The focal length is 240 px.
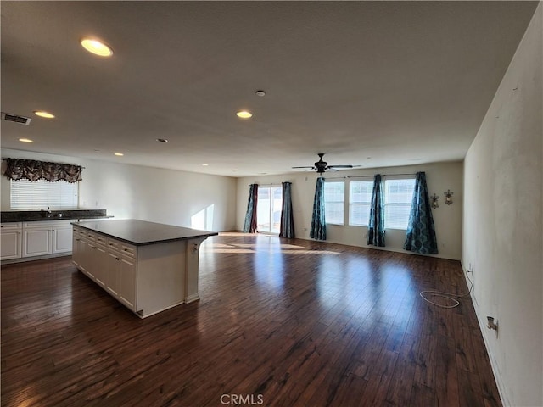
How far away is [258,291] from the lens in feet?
11.9

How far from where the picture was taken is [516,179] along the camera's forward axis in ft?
5.09

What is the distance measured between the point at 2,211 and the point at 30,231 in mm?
735

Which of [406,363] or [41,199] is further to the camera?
[41,199]

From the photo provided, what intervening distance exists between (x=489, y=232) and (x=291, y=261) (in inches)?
143

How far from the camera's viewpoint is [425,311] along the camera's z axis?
306cm

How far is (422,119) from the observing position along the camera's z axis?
2740 mm

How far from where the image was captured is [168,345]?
7.48 feet

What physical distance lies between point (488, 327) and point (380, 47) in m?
2.63

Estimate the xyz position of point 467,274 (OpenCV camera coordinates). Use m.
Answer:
(3.31, 1.19, 4.04)

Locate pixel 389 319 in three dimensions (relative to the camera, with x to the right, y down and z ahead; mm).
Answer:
(1407, 1387, 2865)

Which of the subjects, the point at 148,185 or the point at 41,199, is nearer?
the point at 41,199

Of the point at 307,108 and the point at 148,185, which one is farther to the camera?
the point at 148,185

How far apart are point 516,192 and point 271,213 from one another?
8.01 meters

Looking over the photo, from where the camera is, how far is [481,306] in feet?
9.05

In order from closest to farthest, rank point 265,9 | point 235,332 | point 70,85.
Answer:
point 265,9 → point 70,85 → point 235,332

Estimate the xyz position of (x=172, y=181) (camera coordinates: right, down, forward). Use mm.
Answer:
(-3321, -755, 8039)

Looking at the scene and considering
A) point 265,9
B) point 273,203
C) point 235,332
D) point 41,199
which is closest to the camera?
point 265,9

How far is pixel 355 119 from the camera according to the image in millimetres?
2797

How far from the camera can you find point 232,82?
1.95 metres

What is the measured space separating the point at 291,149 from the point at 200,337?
333 centimetres

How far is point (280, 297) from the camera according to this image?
344 cm

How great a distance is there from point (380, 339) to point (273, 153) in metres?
3.55
